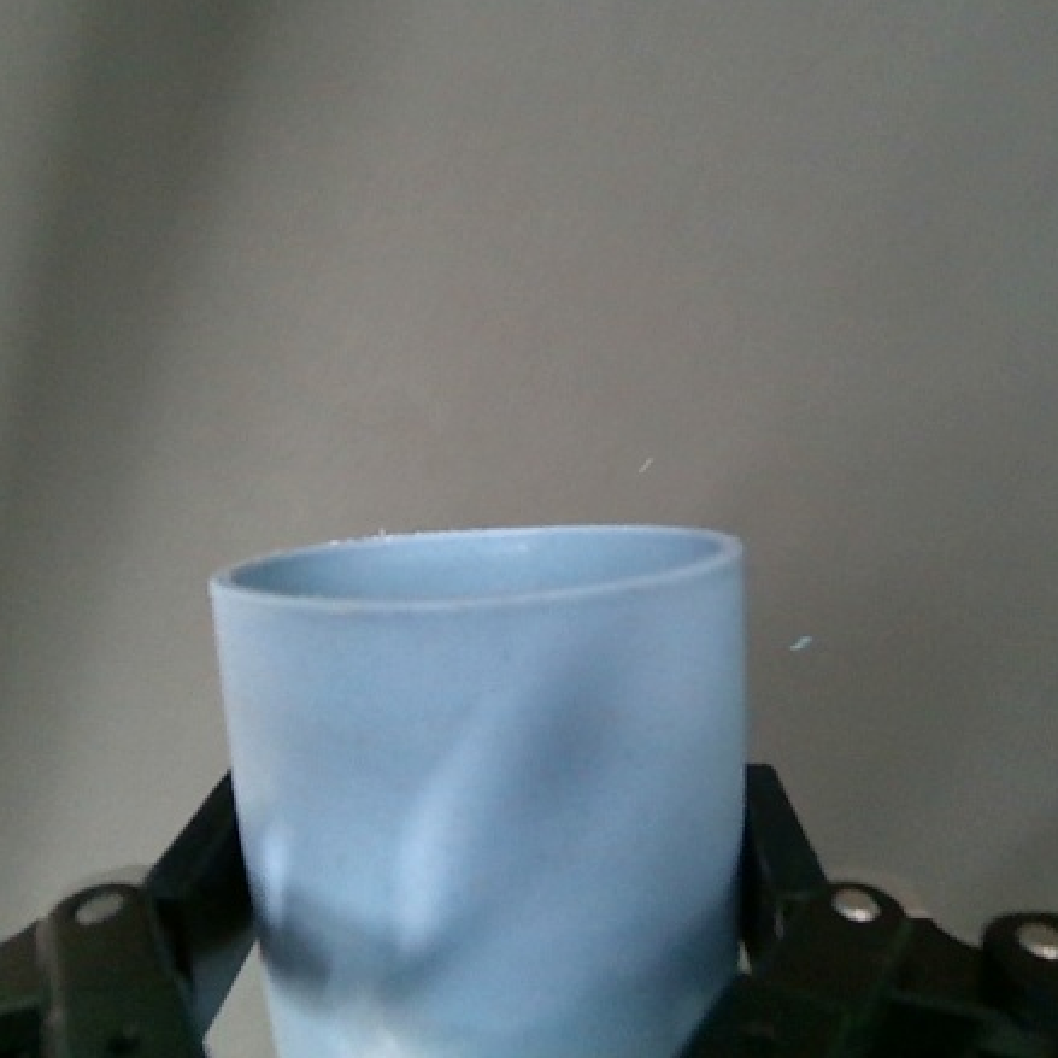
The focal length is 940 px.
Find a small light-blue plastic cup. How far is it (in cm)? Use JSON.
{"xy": [488, 721], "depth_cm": 10.2}
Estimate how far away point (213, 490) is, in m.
0.620
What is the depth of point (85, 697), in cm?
71.4
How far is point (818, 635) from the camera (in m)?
0.590
